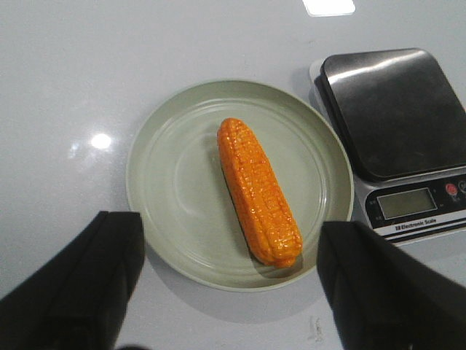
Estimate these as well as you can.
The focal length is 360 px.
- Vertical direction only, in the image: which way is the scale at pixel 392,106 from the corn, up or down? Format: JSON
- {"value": "up"}
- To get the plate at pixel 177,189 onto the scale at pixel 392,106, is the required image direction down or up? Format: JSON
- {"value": "up"}
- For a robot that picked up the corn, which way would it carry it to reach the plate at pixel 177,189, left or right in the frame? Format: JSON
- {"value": "left"}
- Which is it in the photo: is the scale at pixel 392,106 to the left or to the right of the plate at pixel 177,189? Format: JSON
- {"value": "right"}
